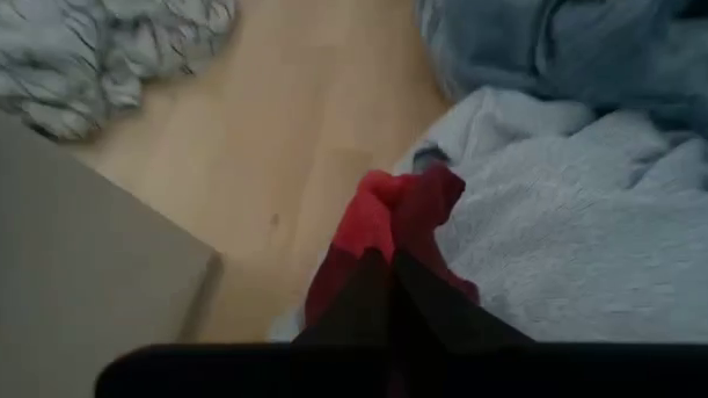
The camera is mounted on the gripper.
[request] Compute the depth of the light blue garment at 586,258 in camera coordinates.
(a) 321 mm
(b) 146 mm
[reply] b
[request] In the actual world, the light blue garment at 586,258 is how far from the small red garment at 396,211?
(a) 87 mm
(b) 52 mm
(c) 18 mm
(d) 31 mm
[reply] a
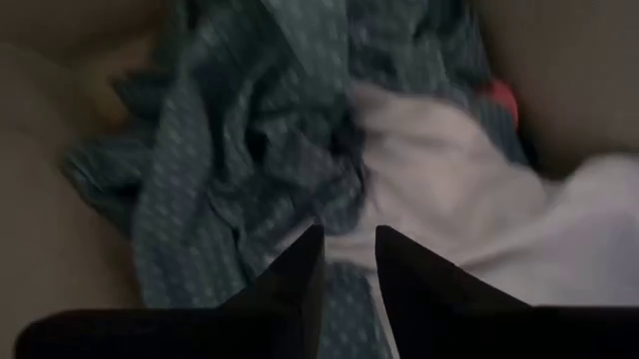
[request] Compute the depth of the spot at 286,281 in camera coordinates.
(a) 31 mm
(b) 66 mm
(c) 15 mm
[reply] b
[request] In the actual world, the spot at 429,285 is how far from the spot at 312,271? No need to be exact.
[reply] 25 mm
